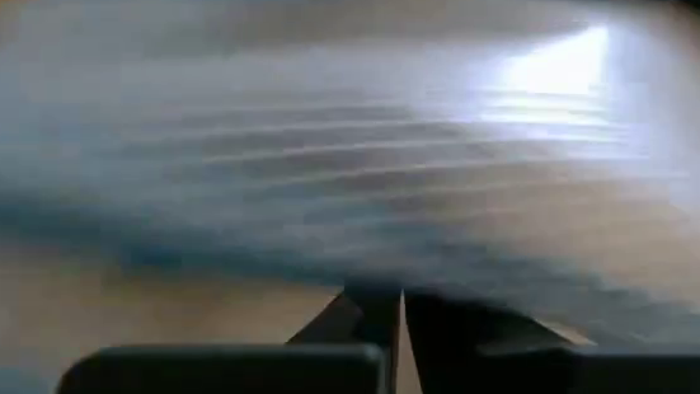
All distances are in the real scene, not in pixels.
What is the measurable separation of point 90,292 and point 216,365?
0.521 feet

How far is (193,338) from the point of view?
0.504ft

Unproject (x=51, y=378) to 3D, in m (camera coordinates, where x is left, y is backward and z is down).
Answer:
(0.107, -0.151, 0.065)

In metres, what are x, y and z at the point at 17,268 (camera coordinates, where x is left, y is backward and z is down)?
(0.134, -0.170, 0.029)

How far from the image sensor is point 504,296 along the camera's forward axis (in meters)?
0.076

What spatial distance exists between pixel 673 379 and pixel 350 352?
2.8 centimetres

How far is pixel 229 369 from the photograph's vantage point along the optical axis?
35 mm

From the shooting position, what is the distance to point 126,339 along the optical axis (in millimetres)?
155

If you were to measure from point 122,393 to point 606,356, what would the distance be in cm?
4.1

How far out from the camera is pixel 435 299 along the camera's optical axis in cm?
7.6

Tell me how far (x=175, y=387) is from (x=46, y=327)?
162 mm

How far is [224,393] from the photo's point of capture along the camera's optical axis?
36 millimetres

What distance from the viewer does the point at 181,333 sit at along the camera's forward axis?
155 millimetres

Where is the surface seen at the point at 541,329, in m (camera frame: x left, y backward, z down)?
(-0.029, -0.062, 0.020)

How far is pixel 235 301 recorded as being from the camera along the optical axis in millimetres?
159

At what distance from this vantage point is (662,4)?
0.206 meters
